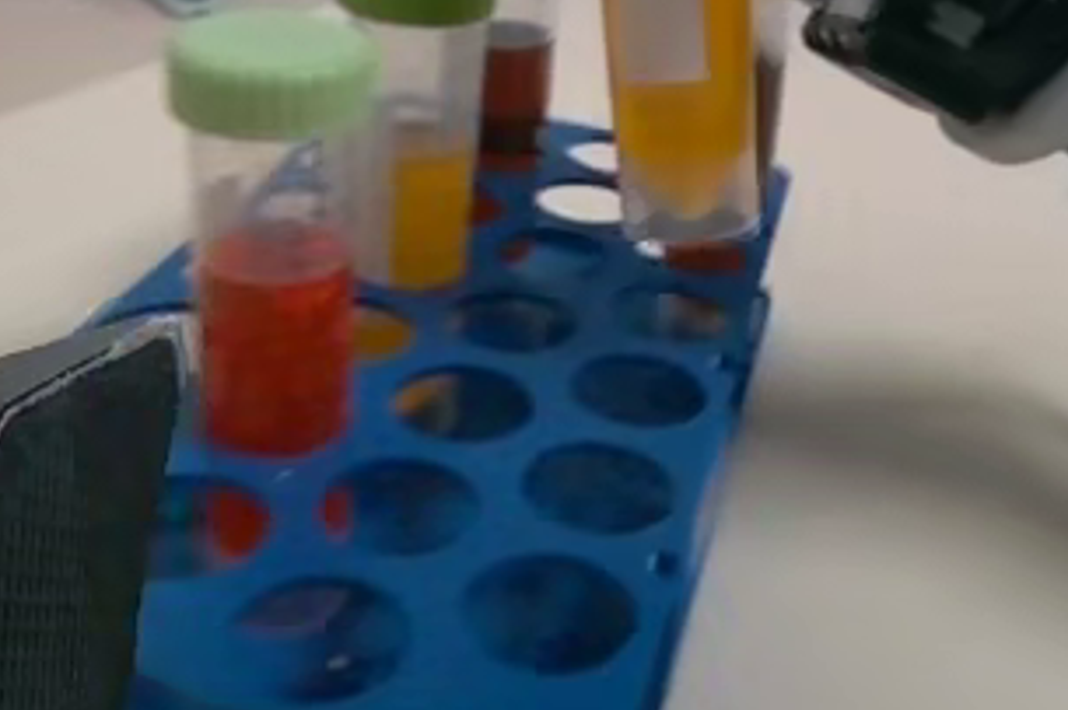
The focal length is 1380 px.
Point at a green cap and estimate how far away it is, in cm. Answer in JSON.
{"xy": [267, 75], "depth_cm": 21.6}
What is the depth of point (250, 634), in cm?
21.3
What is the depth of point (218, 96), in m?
0.218
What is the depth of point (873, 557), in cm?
30.2
